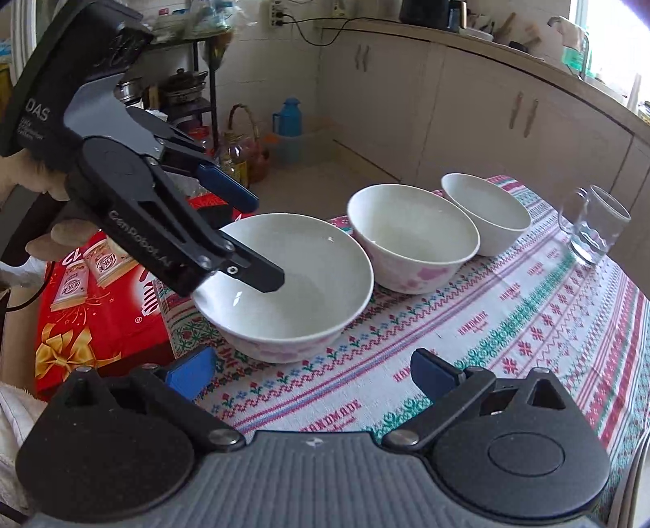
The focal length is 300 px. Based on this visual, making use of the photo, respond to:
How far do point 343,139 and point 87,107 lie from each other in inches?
64.12

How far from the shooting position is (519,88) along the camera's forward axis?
2.353 feet

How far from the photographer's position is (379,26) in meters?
1.04

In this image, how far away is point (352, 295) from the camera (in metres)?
0.18

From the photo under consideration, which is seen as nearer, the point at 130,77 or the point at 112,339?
the point at 112,339

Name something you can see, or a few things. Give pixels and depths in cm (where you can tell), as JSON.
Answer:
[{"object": "red gift box", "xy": [96, 309], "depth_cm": 33.8}, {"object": "glass mug", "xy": [591, 223]}]

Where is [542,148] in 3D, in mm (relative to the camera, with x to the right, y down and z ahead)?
(701, -380, 742)

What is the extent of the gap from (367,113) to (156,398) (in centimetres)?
154.1

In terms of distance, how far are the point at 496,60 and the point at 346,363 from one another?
3.558ft

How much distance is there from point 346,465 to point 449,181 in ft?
1.07

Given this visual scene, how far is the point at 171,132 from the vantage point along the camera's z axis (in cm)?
18.7

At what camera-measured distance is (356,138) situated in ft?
4.94

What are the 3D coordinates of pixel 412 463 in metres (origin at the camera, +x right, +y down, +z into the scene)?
(0.016, 0.036, 0.045)

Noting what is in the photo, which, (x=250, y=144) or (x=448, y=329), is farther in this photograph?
(x=250, y=144)

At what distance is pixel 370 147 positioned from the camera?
144.8 centimetres

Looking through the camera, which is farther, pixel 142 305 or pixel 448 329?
pixel 142 305

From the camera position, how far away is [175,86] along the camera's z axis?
3.434 feet

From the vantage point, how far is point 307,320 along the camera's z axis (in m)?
0.20
